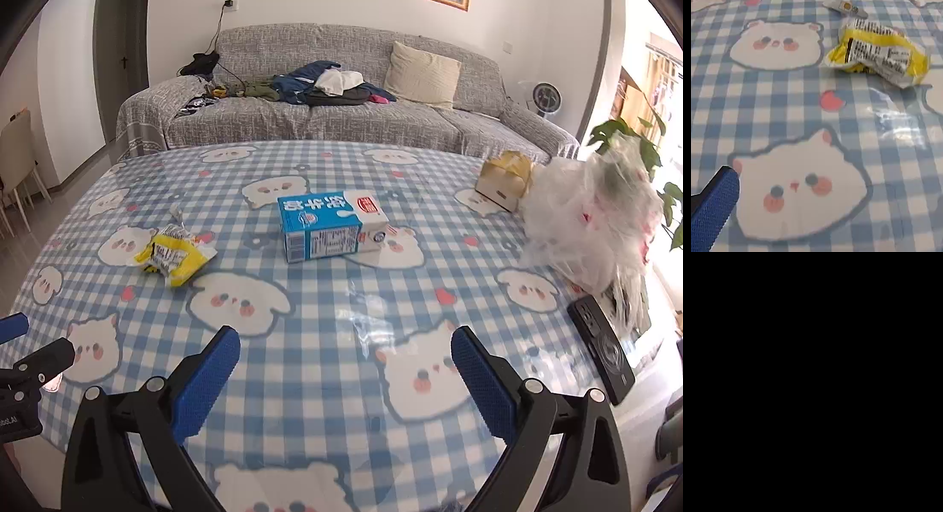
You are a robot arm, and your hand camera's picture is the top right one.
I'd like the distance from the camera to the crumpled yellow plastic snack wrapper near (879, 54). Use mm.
244 millimetres
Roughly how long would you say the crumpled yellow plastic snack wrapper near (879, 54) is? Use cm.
9.2 centimetres
